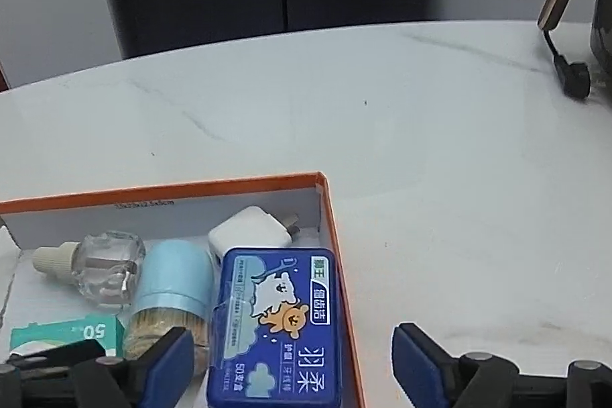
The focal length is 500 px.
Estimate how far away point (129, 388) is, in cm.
9.6
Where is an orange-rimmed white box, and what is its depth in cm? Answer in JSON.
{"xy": [161, 190], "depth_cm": 30.9}
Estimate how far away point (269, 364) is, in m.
0.215
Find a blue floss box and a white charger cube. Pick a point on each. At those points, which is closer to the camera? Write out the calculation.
Blue floss box: at (279, 336), depth ≈ 22.4 cm
White charger cube: at (252, 232), depth ≈ 30.2 cm
Comparison: 22.4 < 30.2
Answer: blue floss box
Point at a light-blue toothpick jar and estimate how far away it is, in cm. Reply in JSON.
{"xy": [168, 289], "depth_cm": 25.9}
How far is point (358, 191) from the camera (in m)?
0.365
